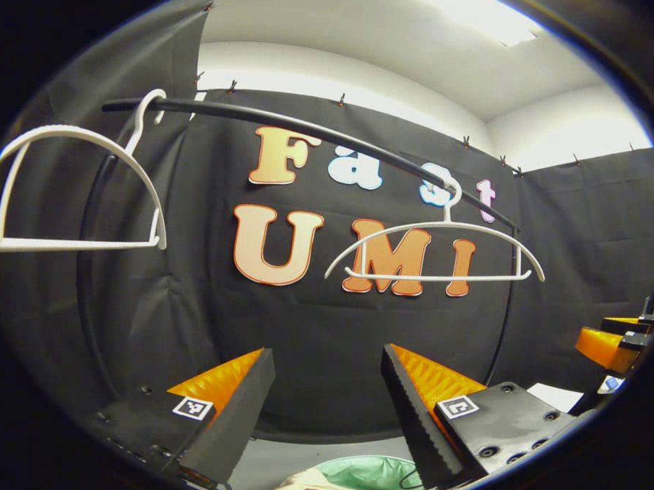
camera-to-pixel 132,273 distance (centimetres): 55
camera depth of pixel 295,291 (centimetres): 85
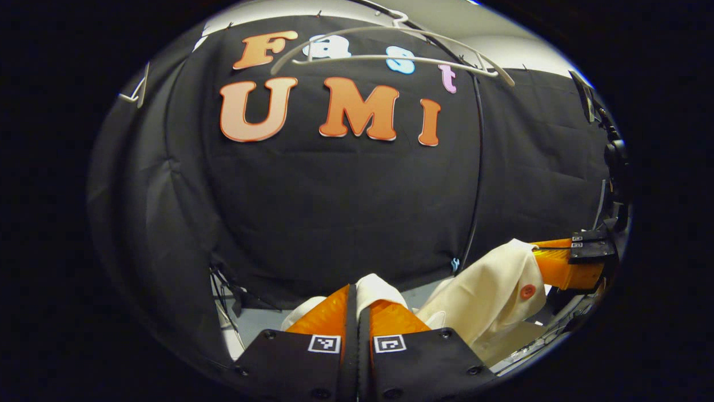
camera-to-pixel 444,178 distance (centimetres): 88
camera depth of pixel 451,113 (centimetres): 78
